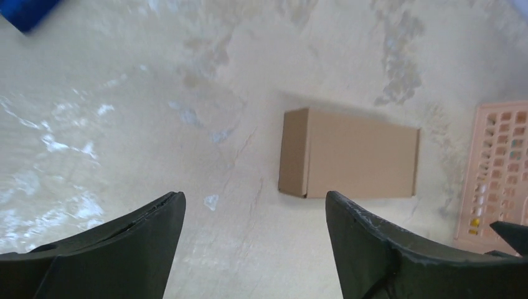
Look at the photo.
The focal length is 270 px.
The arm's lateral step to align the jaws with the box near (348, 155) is 9.8 cm to the right.
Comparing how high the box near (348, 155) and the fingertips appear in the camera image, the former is higher.
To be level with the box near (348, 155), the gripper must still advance 11.7 cm.
